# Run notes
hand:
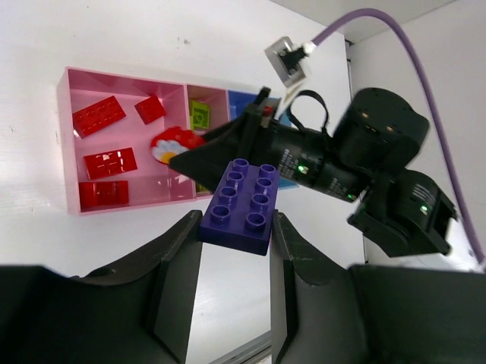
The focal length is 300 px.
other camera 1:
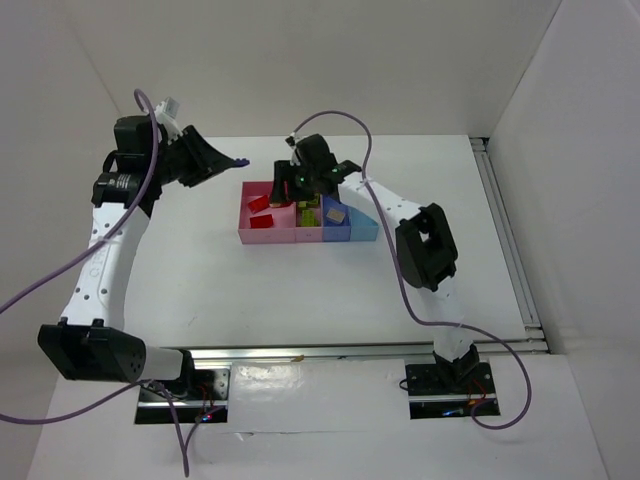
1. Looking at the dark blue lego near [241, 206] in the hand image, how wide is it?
31 mm
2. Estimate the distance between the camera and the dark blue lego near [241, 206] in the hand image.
146 mm
